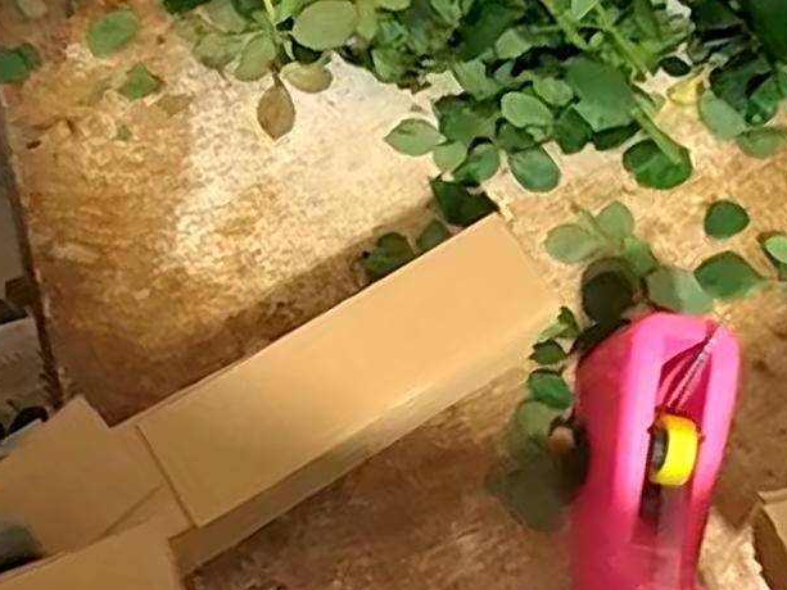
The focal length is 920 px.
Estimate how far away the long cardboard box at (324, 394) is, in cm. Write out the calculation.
Opposite edges: (172, 491), (538, 268)
Actual span ≈ 28.9 cm
Span in pixels = √((538 − 172)² + (491 − 268)²) = 429 px
Distance from the camera = focal length × actual span / span in pixels = 920 × 28.9 / 429 = 62.0 cm
